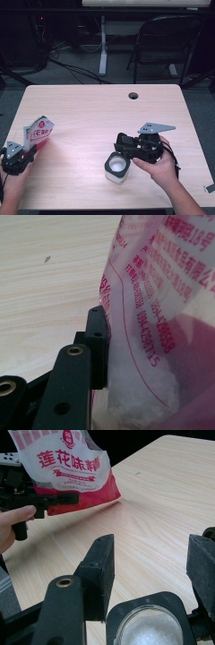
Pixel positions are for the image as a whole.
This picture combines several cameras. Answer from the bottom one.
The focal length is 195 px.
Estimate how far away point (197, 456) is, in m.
0.496
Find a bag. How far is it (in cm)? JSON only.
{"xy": [71, 467], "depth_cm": 32.0}
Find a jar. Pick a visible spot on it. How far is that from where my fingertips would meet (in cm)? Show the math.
Where the fingertips would meet: at (150, 548), depth ≈ 11.2 cm
Jar: at (149, 630), depth ≈ 17.3 cm
Forward = object depth - fingertip depth = 17.3 - 11.2 = 6.1 cm
Right of the fingertips ≈ 0.4 cm
Down from the fingertips ≈ 7.6 cm
Distance = sqrt(forward^2 + right^2 + down^2) = sqrt(6.1^2 + 0.4^2 + 7.6^2) = 9.8 cm
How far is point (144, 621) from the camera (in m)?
0.177
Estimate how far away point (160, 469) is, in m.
0.499
